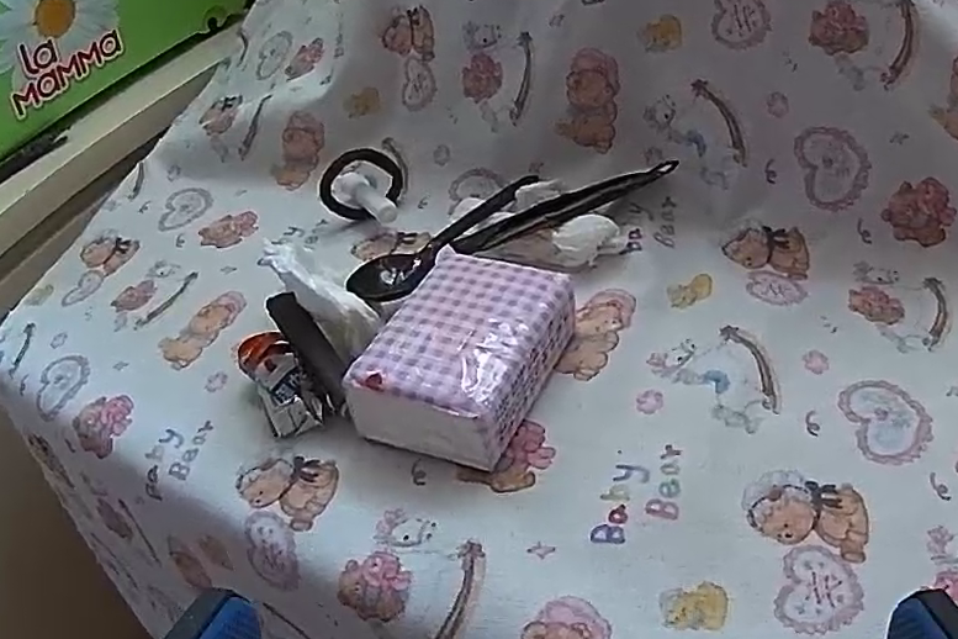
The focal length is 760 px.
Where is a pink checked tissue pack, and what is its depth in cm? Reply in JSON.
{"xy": [456, 365], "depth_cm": 22.9}
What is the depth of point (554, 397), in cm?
25.5
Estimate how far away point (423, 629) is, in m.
0.20
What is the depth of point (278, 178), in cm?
37.6
